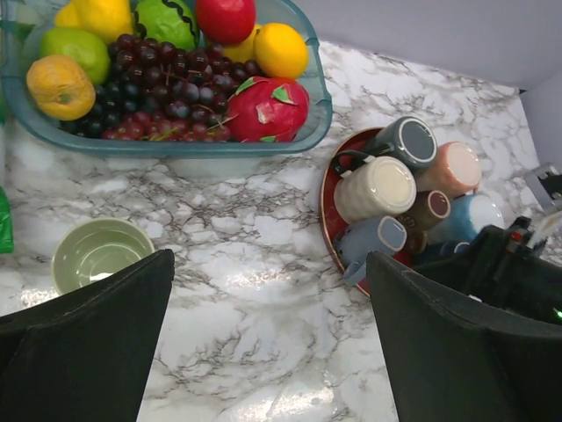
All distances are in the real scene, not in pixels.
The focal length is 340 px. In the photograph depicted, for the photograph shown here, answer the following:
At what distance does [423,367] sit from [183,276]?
364 millimetres

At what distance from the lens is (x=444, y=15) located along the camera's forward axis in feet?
1.92

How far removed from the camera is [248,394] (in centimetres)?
41.0

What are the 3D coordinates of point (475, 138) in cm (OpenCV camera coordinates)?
(39.5, -15.8, 70.1)

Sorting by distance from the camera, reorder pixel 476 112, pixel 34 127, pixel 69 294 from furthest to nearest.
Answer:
1. pixel 476 112
2. pixel 34 127
3. pixel 69 294

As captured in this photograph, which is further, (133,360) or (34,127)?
(34,127)

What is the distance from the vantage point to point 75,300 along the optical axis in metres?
0.09

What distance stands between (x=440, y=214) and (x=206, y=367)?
0.37 metres

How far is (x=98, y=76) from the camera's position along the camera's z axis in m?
0.39

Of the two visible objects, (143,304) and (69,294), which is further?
(143,304)

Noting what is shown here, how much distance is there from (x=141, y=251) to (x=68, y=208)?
0.10 metres

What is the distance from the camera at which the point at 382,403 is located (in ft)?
1.54

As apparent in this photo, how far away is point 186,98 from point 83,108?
0.350 ft

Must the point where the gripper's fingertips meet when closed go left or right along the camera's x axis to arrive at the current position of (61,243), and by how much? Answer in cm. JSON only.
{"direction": "left", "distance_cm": 18.9}

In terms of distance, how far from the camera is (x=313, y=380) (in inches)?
17.47

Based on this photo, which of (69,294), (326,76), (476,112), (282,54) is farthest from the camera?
(476,112)

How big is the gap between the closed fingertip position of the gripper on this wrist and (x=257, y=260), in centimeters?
31.3

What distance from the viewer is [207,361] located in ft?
1.32

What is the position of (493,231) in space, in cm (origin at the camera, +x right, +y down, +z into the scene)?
(16.9, 1.3, 27.4)

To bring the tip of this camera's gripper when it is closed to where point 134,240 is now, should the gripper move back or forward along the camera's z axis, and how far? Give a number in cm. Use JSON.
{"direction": "forward", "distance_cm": 21.2}

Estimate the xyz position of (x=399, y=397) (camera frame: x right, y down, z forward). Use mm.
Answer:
(37, 59, 109)

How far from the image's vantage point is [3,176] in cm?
34.8

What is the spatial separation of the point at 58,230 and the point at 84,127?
118mm

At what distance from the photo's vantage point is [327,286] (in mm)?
486

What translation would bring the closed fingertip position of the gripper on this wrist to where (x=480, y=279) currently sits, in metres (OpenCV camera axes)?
(0.170, 0.034, 0.133)

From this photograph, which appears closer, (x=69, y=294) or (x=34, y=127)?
(x=69, y=294)

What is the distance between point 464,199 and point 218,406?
446 mm
